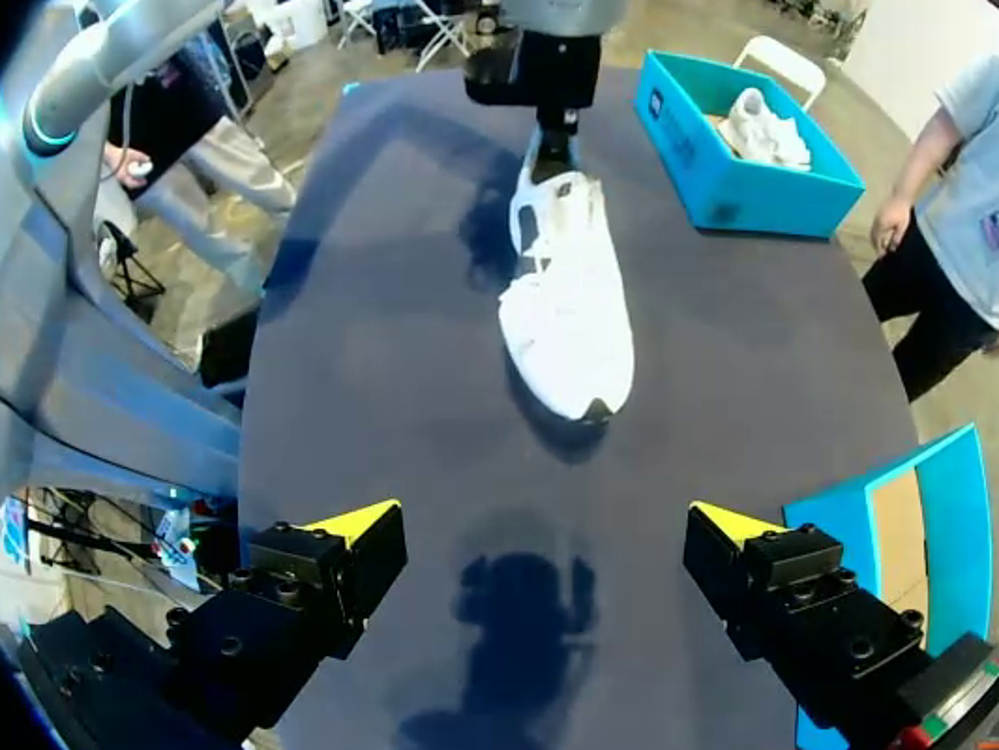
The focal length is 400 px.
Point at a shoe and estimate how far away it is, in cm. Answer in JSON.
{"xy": [565, 317], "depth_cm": 31.0}
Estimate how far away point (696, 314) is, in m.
0.481
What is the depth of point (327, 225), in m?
0.512
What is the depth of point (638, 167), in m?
0.592
